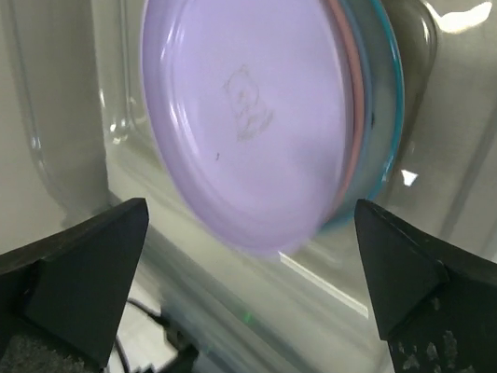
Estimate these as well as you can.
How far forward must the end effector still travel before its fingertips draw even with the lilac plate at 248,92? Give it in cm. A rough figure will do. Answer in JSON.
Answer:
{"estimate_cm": 10}
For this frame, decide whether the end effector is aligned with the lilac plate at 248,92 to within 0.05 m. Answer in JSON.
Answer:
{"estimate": true}
